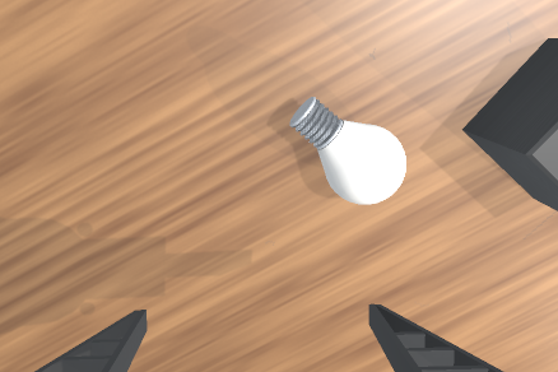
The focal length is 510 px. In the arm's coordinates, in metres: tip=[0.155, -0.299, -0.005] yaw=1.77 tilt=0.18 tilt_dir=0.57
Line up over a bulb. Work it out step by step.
Bulb: pixel (353, 153)
Where the gripper would land: (244, 224)
Error right in the picture ≈ 0.038 m
Error up in the picture ≈ 0.034 m
Picture right, in the arm's axes = (cos(yaw), sin(yaw)) = (cos(1.77), sin(1.77)) = (-0.198, 0.980)
Picture up, in the arm's axes = (-sin(yaw), cos(yaw)) = (-0.980, -0.198)
Move = error right · picture right + error up · picture up = 0.038 · (-0.198, 0.980) + 0.034 · (-0.980, -0.198) = (-0.041, 0.031) m
New position = tip + move = (0.155, -0.299) + (-0.041, 0.031) = (0.114, -0.268) m
Distance to move = √((-0.041)² + 0.031²) = 0.051 m
Already lined up (within 0.02 m)? 0.051 ≥ 0.02, so no
